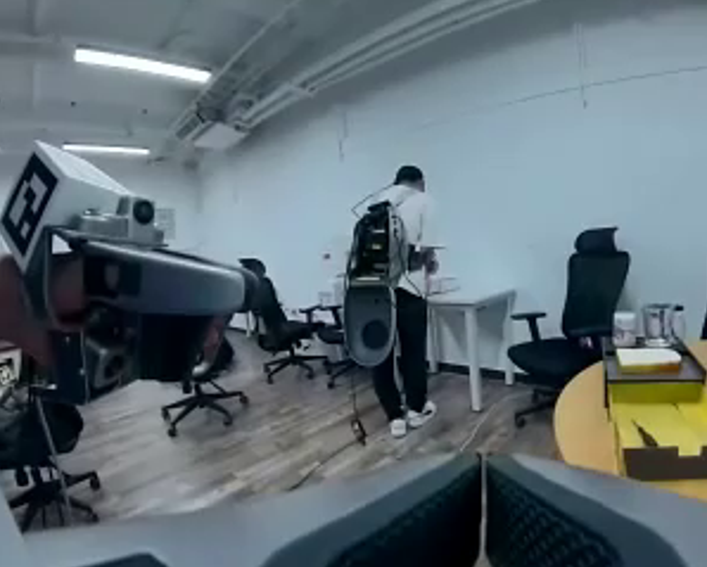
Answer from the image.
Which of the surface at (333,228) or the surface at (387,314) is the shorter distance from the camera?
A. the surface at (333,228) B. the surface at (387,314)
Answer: B
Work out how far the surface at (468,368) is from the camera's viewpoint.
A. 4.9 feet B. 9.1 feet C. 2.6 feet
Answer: B
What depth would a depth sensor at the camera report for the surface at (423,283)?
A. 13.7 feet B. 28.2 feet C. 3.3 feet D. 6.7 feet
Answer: D
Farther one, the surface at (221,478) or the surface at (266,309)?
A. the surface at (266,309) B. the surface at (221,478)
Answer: A
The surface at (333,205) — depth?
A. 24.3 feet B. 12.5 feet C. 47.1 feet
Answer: B
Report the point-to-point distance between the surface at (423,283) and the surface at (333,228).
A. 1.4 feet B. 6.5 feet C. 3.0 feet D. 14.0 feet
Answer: B
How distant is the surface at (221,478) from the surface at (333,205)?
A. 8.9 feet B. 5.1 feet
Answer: A
